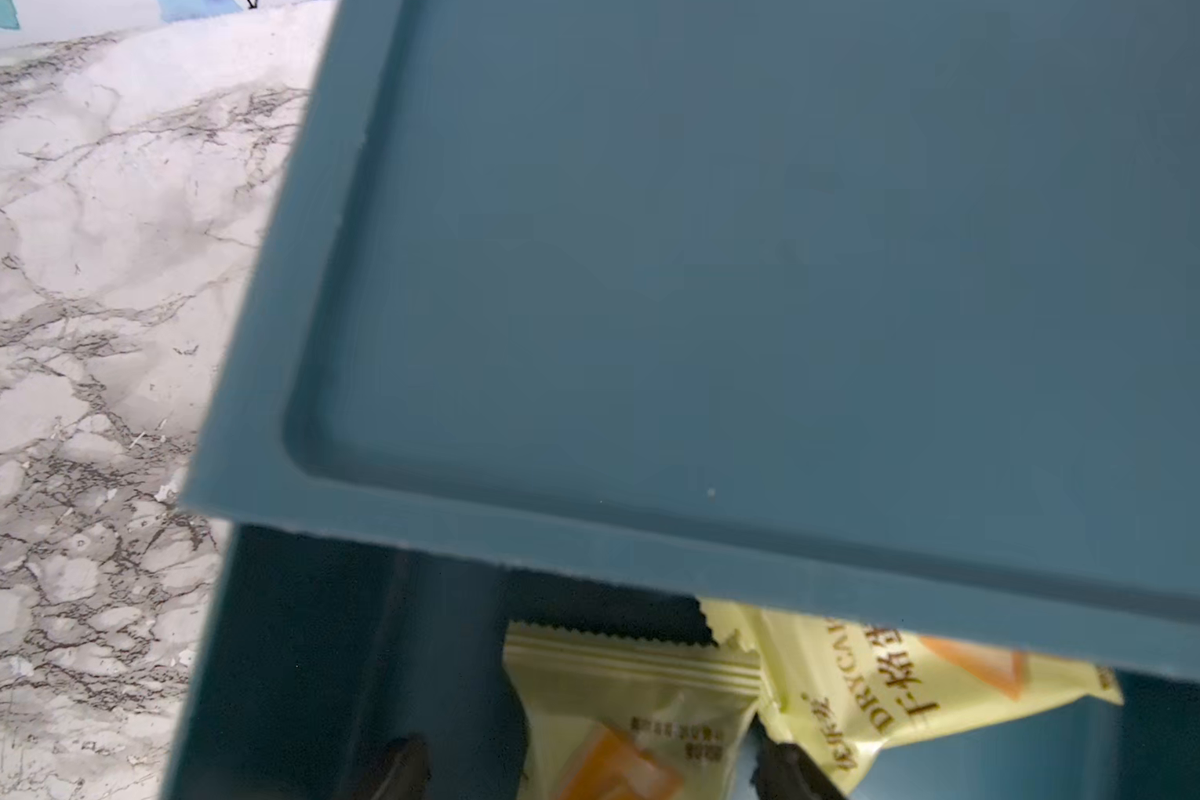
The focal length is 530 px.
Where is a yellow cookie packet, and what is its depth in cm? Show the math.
Pixel: (638, 711)
Edge pixels: (522, 776), (730, 785)
Apparent size = √((730 - 522)² + (785 - 776)²) = 208 px
Real size ≈ 4.1 cm
Distance from the camera = focal length · real size / apparent size = 530 · 4.1 / 208 = 10.4 cm
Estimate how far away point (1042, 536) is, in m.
0.07
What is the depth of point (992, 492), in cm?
6.8
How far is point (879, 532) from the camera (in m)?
0.07
